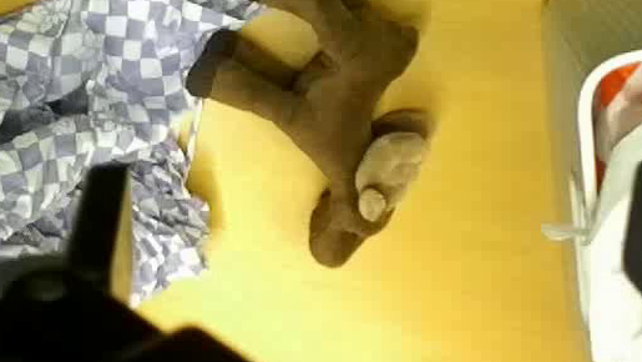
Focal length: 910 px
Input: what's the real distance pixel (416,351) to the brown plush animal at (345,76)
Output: 25.9 centimeters
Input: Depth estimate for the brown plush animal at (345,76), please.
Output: 58.2 centimeters
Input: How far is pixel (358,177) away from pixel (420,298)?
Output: 15.9 centimeters
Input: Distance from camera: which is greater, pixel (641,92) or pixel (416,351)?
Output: pixel (416,351)
